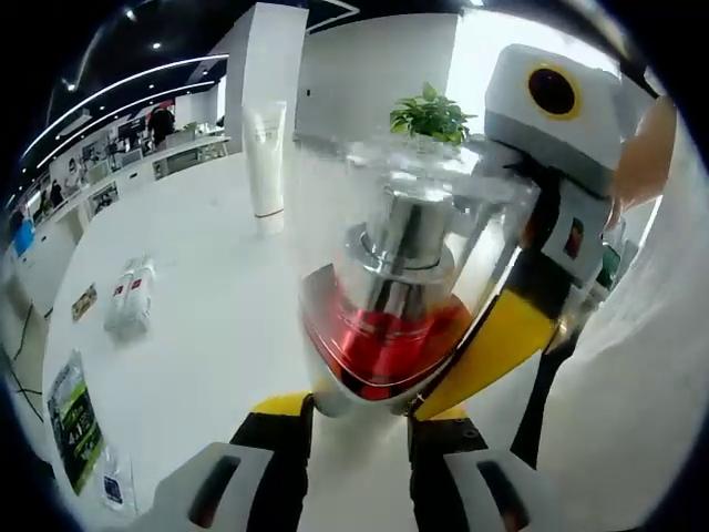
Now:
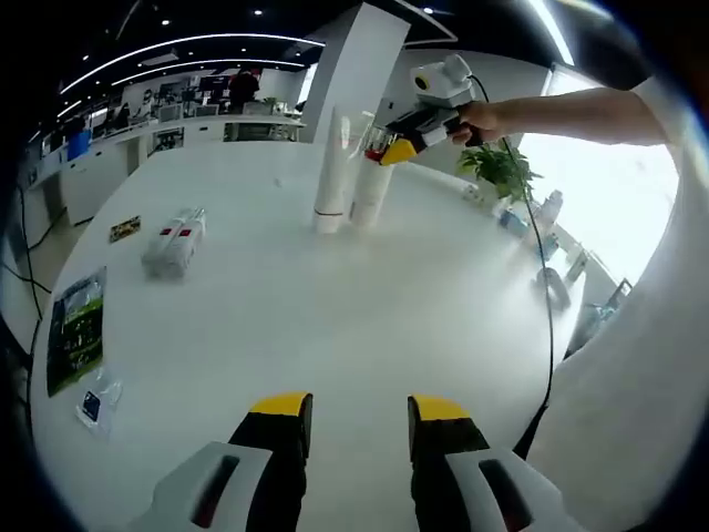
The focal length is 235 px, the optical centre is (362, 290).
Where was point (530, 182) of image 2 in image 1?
[465, 124]
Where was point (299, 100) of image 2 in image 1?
[218, 116]
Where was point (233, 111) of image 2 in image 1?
[157, 148]
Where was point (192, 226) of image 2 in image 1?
[141, 275]
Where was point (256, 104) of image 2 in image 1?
[178, 134]
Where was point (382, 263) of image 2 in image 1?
[338, 245]
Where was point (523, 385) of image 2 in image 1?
hidden
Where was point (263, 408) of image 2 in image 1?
on the gripper
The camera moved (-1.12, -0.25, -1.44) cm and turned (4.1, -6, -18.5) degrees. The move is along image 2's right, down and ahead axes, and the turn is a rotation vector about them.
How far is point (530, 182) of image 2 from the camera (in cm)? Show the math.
In image 1: (465, 124)
Lens distortion: too large to triangulate
Estimated depth ≈ 75.0 cm
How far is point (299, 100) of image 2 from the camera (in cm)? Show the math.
In image 1: (218, 116)
Lens distortion: too large to triangulate
Estimated depth ≈ 426.9 cm
